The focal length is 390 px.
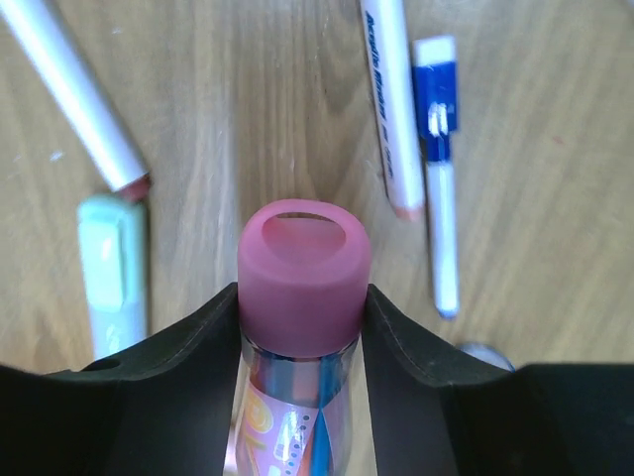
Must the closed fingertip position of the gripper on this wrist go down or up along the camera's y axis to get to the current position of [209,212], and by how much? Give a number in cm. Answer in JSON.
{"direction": "up", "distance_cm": 3.1}

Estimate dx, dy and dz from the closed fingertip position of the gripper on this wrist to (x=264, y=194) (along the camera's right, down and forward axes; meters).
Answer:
(-0.016, -0.038, 0.007)

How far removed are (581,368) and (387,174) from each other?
0.385 feet

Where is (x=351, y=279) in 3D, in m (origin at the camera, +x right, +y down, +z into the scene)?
(0.009, 0.011, 0.114)

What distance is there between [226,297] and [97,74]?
9.2 cm

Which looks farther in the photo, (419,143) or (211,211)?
(211,211)

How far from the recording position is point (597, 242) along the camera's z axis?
163mm

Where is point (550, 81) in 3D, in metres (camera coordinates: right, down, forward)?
(0.081, -0.056, 0.134)

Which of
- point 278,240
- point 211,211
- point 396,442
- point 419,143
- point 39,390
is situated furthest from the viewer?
point 211,211

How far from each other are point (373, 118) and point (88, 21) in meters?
0.102

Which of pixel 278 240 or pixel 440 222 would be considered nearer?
pixel 278 240

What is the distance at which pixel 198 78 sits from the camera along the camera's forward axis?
136 millimetres

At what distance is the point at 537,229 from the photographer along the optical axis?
16.0 centimetres

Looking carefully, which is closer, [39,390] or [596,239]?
[39,390]

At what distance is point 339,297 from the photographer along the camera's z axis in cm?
11.3

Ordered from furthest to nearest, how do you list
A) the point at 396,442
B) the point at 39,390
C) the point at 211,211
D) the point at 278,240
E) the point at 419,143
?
the point at 211,211 > the point at 419,143 > the point at 278,240 > the point at 396,442 > the point at 39,390

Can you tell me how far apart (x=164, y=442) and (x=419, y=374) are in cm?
4.7

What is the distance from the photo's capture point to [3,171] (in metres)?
0.154

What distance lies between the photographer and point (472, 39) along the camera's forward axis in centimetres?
12.9

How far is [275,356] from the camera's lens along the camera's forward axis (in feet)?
0.396

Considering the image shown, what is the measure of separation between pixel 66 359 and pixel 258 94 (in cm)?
17.0

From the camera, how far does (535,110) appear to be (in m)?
0.139

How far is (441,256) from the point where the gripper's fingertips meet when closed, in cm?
5.8

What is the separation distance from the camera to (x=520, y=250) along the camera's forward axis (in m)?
0.165

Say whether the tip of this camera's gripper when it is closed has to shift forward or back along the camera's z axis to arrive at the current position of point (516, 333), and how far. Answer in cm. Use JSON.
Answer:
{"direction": "forward", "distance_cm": 3.7}

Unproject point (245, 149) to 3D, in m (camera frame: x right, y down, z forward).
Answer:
(-0.028, -0.036, 0.147)

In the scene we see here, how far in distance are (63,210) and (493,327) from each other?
199 mm
